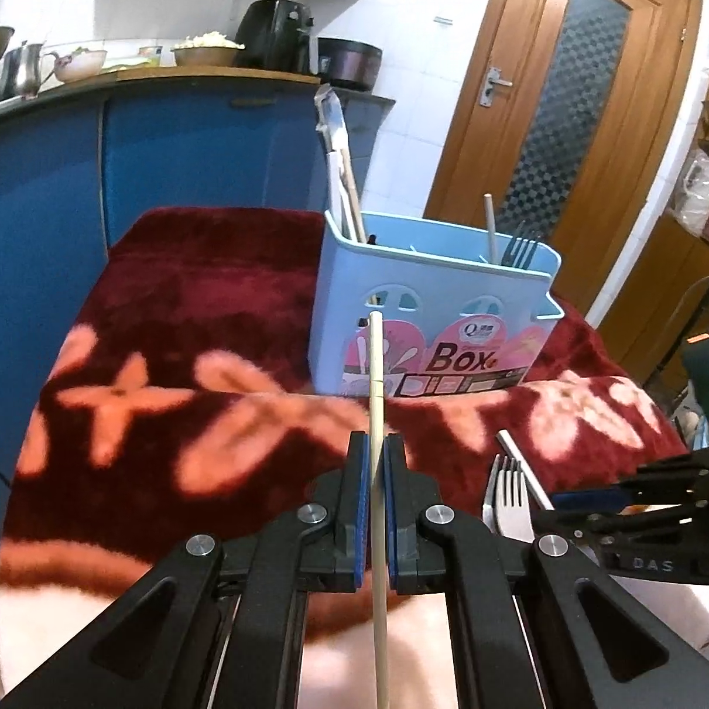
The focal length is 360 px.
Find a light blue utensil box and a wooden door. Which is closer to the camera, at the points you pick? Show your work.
Light blue utensil box: at (434, 322), depth: about 22.0 cm
Wooden door: at (562, 124), depth: about 109.0 cm
Depths: 22.0 < 109.0
Answer: light blue utensil box
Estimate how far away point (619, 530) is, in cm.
13.1
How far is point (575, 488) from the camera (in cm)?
21.9
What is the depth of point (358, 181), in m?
1.40
